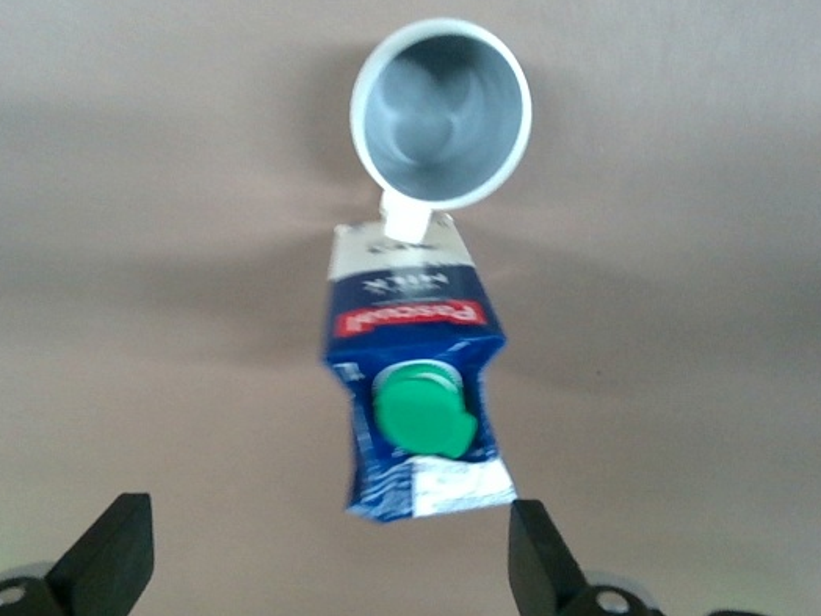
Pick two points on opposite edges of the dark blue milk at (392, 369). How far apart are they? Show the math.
Actual size ≈ 5.9 cm
Edges: (338, 376), (490, 357)
Size in the image = √((490 − 338)² + (376 − 357)²) = 153 px
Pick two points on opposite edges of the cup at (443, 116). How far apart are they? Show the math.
Actual size ≈ 8.5 cm
Edges: (375, 48), (506, 179)
Size in the image = √((506 − 375)² + (179 − 48)²) = 185 px
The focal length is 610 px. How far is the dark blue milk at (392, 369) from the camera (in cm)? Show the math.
Depth = focal length × actual size / size in the image = 610 × 5.9 / 153 = 23.5 cm
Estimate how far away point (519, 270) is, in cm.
39.9
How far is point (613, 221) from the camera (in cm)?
38.8
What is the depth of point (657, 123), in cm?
36.5
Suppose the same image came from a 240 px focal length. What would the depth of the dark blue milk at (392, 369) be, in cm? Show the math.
Depth = focal length × actual size / size in the image = 240 × 5.9 / 153 = 9.3 cm
